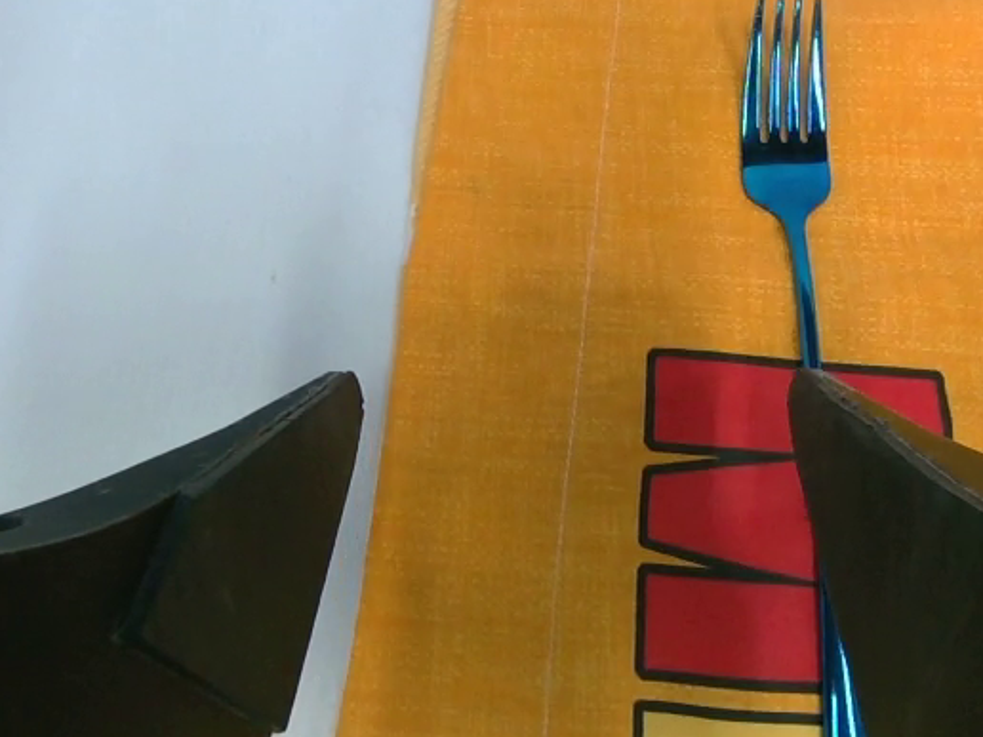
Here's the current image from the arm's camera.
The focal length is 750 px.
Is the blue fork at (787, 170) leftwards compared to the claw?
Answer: nope
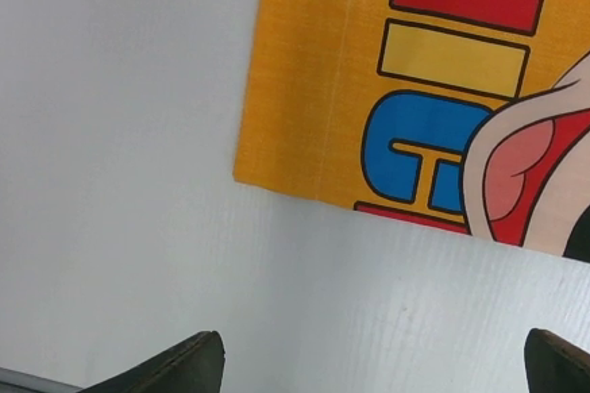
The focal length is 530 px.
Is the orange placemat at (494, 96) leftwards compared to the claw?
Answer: nope
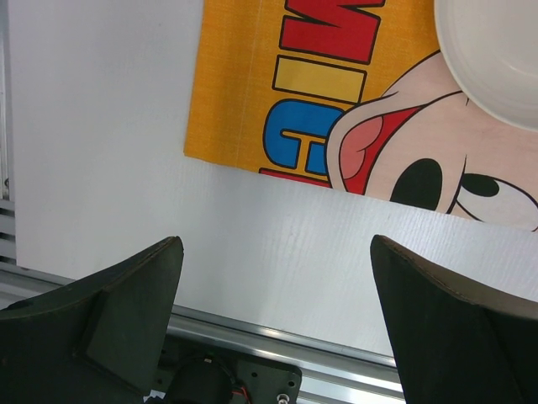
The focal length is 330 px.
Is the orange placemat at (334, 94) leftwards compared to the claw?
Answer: nope
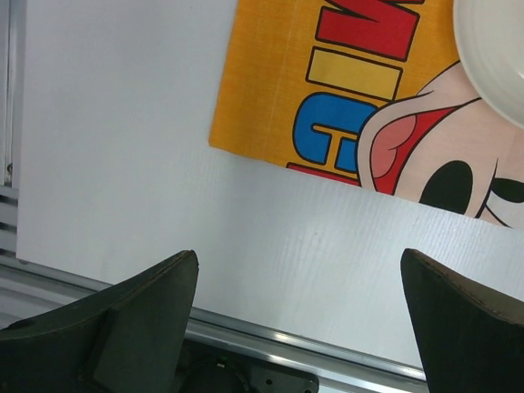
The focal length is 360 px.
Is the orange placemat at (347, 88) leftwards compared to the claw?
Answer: nope
